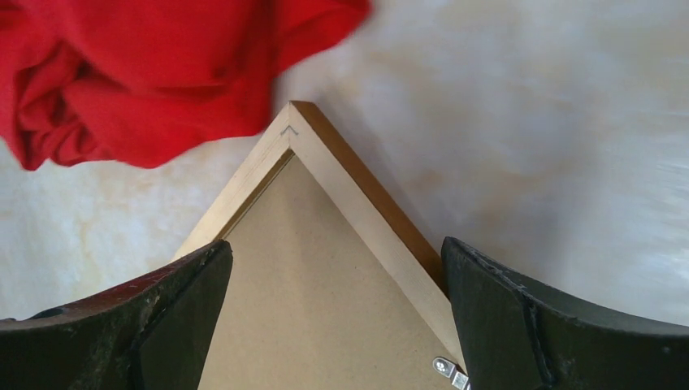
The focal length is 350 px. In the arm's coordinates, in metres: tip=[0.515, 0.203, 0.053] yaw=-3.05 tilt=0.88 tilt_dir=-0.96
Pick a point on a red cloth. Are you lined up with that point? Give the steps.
Red cloth: pixel (137, 77)
Where the gripper would land, going straight down: (354, 237)
Gap right in the picture ≈ -0.097 m
Gap up in the picture ≈ 0.074 m
Picture right, in the arm's axes = (cos(yaw), sin(yaw)) = (cos(-3.05), sin(-3.05)) = (-0.996, -0.091)
Picture up, in the arm's axes = (-sin(yaw), cos(yaw)) = (0.091, -0.996)
Move = gap right × picture right + gap up × picture up = -0.097 × (-0.996, -0.091) + 0.074 × (0.091, -0.996) = (0.103, -0.065) m
New position = tip + move = (0.515, 0.203) + (0.103, -0.065) = (0.618, 0.138) m
Length of the move = √(0.103² + (-0.065)²) = 0.122 m
Lined up (within 0.02 m)? 0.122 ≥ 0.02, so no
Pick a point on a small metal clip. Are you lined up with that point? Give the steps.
Small metal clip: pixel (444, 366)
Where the gripper would land, going straight down: (354, 237)
Gap right in the picture ≈ 0.042 m
Gap up in the picture ≈ -0.057 m
Picture right, in the arm's axes = (cos(yaw), sin(yaw)) = (cos(-3.05), sin(-3.05)) = (-0.996, -0.091)
Picture up, in the arm's axes = (-sin(yaw), cos(yaw)) = (0.091, -0.996)
Move = gap right × picture right + gap up × picture up = 0.042 × (-0.996, -0.091) + (-0.057) × (0.091, -0.996) = (-0.047, 0.053) m
New position = tip + move = (0.515, 0.203) + (-0.047, 0.053) = (0.468, 0.256) m
Length of the move = √((-0.047)² + 0.053²) = 0.071 m
Lined up (within 0.02 m)? 0.071 ≥ 0.02, so no
